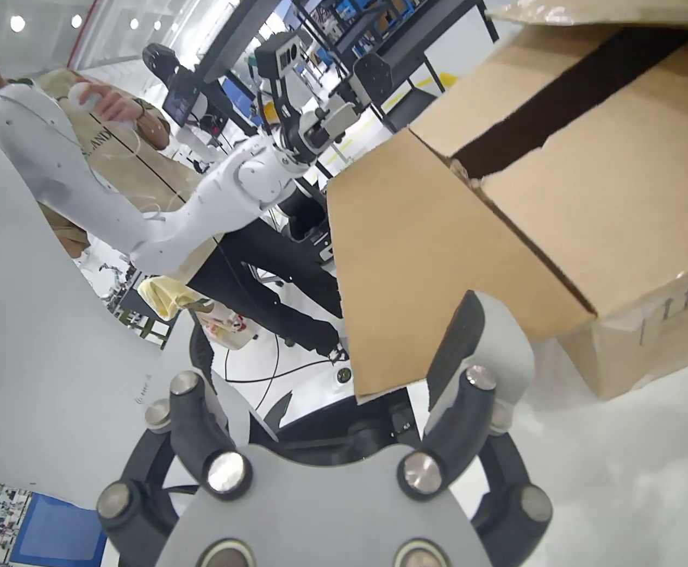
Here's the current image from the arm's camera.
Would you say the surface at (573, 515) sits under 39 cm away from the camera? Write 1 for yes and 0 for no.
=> 1
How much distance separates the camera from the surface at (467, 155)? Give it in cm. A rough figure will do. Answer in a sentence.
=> The surface at (467, 155) has a depth from the camera of 23 cm.
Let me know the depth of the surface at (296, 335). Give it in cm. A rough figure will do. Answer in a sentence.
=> The depth of the surface at (296, 335) is 109 cm.
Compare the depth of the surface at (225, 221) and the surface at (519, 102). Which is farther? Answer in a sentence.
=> Comparing how far the surface at (225, 221) and the surface at (519, 102) are from the camera, the farther is the surface at (225, 221).
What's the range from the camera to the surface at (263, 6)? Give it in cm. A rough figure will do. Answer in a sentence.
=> The estimated depth of the surface at (263, 6) from the camera is 57 cm.
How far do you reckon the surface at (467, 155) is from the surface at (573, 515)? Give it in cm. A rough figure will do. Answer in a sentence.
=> Going straight from the surface at (467, 155) to the surface at (573, 515) covers 30 cm.
